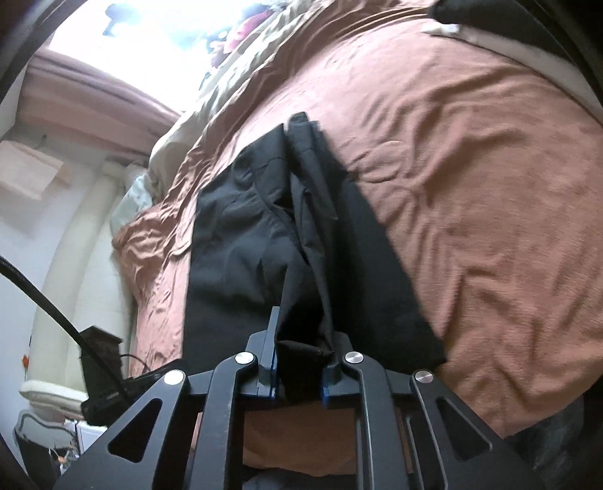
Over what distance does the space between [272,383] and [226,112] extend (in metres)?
0.564

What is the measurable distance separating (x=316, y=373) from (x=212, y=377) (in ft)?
0.129

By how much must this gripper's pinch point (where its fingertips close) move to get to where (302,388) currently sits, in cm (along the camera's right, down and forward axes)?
(0.1, 1.8, -4.4)

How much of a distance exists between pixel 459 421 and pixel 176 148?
1.013m

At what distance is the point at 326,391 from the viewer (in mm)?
68

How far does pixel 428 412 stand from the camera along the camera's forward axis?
0.049 m

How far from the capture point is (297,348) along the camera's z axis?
0.084m

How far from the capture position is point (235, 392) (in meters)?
0.062

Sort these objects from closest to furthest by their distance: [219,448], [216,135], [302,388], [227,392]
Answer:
[219,448] → [227,392] → [302,388] → [216,135]

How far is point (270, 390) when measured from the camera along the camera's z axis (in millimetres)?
68

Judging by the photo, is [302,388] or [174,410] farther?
[302,388]

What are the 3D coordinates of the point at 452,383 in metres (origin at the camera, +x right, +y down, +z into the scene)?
(0.078, 0.066, 0.086)

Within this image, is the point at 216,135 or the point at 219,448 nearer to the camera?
the point at 219,448

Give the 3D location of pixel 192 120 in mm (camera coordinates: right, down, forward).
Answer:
(-407, -512, 734)

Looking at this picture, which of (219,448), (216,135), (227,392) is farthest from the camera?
(216,135)

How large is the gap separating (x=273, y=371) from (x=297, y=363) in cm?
1.2

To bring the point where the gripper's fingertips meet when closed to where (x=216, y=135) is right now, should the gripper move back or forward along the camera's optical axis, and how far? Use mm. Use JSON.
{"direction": "forward", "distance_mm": 361}

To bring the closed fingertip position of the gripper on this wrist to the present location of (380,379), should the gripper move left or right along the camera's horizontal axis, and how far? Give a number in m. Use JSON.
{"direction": "right", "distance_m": 0.026}

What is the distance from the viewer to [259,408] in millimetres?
67

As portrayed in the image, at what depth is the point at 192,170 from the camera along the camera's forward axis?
0.566 meters

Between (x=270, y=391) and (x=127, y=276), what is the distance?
0.896 m

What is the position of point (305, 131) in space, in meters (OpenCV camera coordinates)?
(0.007, -0.130, 0.226)

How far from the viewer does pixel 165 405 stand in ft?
0.169

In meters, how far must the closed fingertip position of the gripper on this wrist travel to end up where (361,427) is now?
0.081

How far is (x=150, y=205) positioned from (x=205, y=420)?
1.082 meters

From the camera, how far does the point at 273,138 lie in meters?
0.235
